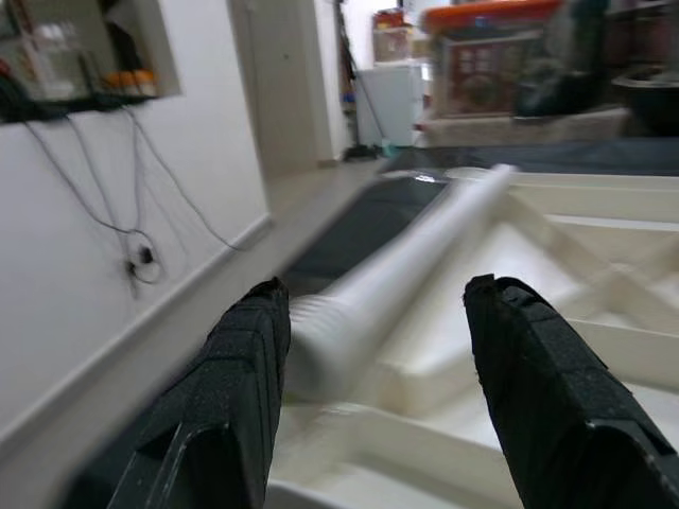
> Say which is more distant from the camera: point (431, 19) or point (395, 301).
point (431, 19)
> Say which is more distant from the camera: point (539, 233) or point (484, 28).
point (484, 28)
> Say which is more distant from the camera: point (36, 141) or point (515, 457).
point (36, 141)
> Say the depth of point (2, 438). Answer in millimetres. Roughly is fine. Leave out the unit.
1100
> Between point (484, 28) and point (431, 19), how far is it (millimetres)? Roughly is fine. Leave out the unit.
134
